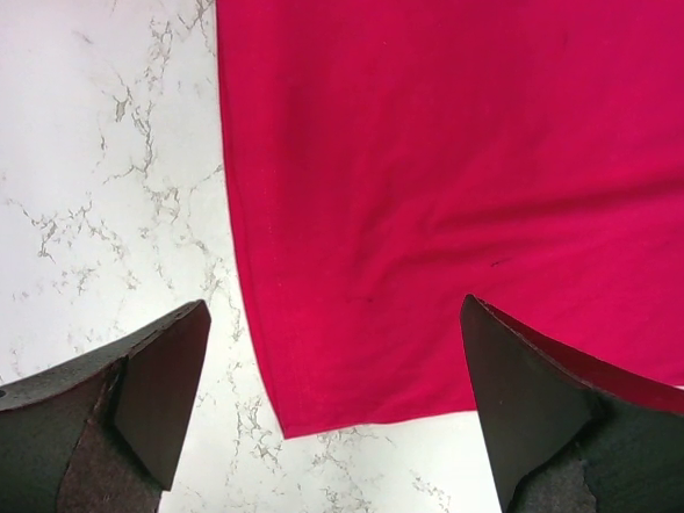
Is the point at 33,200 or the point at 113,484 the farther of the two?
the point at 33,200

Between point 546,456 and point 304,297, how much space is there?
0.640ft

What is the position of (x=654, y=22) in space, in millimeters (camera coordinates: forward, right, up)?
(238, 165, 123)

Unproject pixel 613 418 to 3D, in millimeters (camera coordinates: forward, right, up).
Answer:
(68, 41, -24)

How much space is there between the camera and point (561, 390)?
0.083 metres

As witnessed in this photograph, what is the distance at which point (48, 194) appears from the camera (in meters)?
0.260

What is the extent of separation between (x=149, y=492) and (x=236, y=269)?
17.7 centimetres

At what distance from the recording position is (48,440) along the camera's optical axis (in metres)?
0.067

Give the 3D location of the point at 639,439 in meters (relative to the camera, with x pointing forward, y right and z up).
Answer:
(0.062, 0.041, -0.025)

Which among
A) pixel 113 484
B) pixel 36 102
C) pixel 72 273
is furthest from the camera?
pixel 72 273

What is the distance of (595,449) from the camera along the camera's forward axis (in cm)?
7.2

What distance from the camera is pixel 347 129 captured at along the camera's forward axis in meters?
0.251

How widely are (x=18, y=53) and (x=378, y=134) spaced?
0.657 ft

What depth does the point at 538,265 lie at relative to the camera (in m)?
0.269

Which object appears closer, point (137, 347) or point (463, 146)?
point (137, 347)

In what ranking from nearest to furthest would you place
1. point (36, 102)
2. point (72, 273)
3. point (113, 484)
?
point (113, 484) → point (36, 102) → point (72, 273)

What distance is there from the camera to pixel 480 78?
24.4cm

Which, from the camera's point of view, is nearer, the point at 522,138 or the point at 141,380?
the point at 141,380

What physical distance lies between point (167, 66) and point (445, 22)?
0.150 metres

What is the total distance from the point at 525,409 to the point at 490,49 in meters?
0.206

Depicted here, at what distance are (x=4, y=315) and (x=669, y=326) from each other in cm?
41.2

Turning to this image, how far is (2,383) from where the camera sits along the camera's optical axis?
28.9 cm

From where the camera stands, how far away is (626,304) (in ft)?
0.905
